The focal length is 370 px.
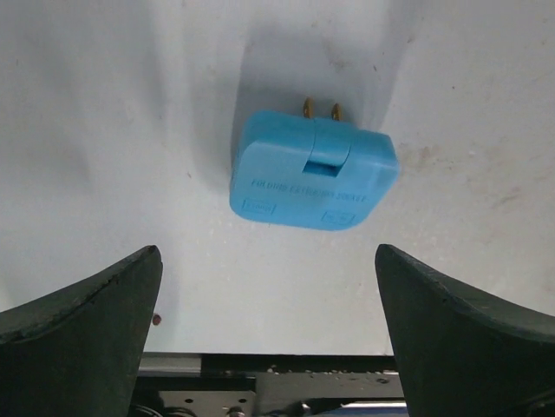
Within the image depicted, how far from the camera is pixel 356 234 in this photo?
8.27 inches

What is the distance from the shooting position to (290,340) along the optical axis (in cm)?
26.2

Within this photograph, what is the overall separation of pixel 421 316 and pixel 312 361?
19.8 centimetres

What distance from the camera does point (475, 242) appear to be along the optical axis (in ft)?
0.73

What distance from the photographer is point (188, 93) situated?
0.15 meters

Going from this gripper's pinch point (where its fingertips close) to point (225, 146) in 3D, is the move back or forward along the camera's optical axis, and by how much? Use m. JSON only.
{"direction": "forward", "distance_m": 0.020}

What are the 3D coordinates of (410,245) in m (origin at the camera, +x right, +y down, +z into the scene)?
(0.078, 0.022, 0.219)

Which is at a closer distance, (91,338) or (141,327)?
(91,338)

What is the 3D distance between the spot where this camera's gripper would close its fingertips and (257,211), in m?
0.03

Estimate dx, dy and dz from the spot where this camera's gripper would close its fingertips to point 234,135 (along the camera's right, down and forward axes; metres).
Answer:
(-0.015, -0.051, 0.018)

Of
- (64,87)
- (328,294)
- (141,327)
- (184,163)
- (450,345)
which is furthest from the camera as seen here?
(328,294)

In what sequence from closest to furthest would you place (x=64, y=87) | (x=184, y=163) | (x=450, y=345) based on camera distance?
1. (x=450, y=345)
2. (x=64, y=87)
3. (x=184, y=163)

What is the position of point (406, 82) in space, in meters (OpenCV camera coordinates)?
(0.055, -0.054, 0.160)

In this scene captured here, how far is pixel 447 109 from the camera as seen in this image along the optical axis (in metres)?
0.17

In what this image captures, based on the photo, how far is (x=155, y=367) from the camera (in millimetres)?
266

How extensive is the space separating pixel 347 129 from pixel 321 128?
0.036 ft

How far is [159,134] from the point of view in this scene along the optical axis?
0.535 ft

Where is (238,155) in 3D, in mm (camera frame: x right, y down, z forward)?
(-15, -21, 147)

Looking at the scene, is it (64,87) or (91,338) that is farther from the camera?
(64,87)

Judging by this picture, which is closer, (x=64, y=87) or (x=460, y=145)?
(x=64, y=87)

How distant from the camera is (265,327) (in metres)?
0.25

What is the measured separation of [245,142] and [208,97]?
0.101ft

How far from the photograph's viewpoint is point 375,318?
256 mm

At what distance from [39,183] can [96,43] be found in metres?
0.07

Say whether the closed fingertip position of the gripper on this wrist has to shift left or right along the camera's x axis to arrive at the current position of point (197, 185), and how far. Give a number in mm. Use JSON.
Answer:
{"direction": "left", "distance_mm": 35}

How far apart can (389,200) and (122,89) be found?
0.14 metres

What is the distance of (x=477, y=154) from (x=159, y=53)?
15.5cm
